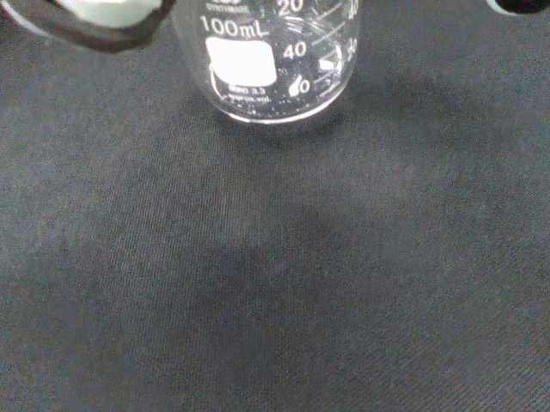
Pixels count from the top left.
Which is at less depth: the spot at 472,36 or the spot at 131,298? the spot at 131,298
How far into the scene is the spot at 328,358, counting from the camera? 11.2 centimeters
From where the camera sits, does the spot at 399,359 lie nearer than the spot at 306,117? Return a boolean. true
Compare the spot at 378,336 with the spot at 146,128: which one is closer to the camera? the spot at 378,336
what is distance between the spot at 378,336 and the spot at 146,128 9.2 centimeters
